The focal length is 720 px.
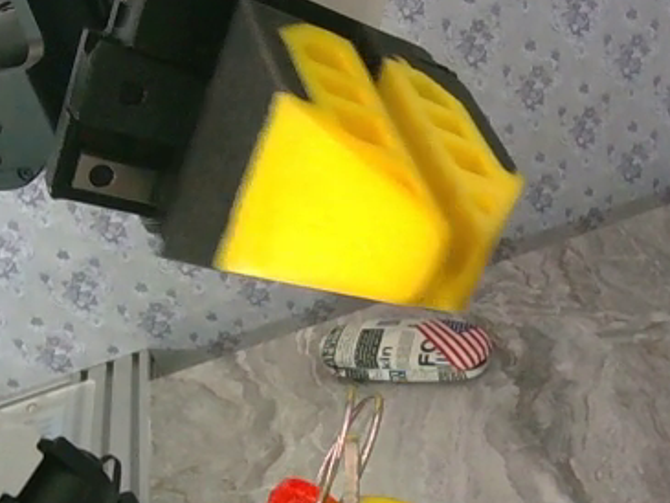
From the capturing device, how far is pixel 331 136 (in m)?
0.12

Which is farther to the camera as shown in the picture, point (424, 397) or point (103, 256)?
point (103, 256)

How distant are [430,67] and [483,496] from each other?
44.3 centimetres

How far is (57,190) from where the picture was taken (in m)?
0.17

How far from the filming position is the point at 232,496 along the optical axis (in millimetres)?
599

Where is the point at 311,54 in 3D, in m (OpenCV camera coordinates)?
(-0.005, -0.039, 0.144)

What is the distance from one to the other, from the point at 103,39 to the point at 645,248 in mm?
700

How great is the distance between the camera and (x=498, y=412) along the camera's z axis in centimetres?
60.8

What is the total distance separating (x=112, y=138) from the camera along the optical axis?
17.3cm

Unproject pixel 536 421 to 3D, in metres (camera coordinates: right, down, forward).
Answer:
(0.168, 0.141, 0.590)

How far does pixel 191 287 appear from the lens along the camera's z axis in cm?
78.8

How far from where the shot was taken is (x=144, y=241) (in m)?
0.75

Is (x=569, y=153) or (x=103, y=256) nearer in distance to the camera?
(x=103, y=256)

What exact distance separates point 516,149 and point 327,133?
715 mm

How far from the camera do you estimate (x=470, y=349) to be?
0.64m

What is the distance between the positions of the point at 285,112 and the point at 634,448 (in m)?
0.52

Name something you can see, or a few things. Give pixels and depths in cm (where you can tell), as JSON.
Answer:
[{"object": "keyring", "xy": [362, 441]}, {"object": "oval pouch", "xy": [404, 349], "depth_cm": 65.1}]
